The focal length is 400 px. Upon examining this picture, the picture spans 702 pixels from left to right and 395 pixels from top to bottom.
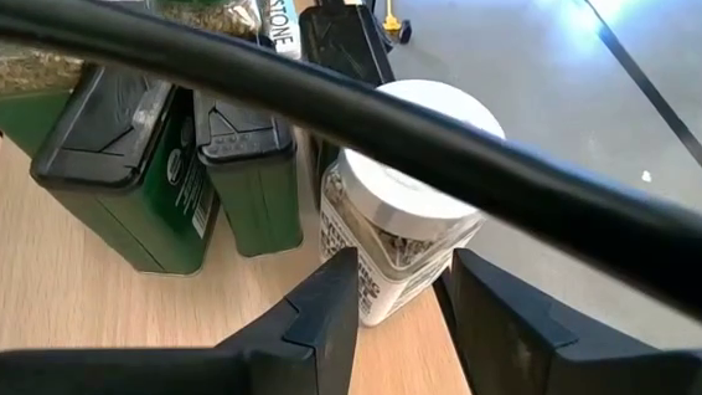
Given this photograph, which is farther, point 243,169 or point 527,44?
point 527,44

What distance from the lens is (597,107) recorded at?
1.476m

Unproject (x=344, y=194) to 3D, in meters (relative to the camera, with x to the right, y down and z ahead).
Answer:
(-0.002, -0.001, 0.106)

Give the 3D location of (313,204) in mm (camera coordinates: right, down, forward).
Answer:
(-19, 4, 212)

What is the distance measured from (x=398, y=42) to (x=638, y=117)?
0.960 m

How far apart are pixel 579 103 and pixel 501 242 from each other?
72.6 cm

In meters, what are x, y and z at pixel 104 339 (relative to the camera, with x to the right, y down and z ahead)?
(-0.104, 0.060, 0.174)

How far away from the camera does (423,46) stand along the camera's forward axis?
5.139 feet

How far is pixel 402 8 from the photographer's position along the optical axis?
1.676 m

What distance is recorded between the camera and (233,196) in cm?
14.6

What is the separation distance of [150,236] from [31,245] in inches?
3.32

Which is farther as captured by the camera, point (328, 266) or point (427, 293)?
point (427, 293)

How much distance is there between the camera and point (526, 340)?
0.210ft

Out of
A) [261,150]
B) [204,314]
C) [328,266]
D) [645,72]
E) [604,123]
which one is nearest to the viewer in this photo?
[328,266]

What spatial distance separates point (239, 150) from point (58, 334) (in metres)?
0.122

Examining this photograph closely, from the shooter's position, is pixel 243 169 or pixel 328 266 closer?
pixel 328 266

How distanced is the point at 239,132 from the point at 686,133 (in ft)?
6.152

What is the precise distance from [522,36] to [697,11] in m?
1.014

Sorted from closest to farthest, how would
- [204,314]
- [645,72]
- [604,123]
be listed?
1. [204,314]
2. [604,123]
3. [645,72]

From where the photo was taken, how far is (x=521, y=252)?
1142 mm

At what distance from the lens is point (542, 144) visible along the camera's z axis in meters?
1.357

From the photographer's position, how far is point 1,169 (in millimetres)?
208

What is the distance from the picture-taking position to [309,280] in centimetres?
8.4
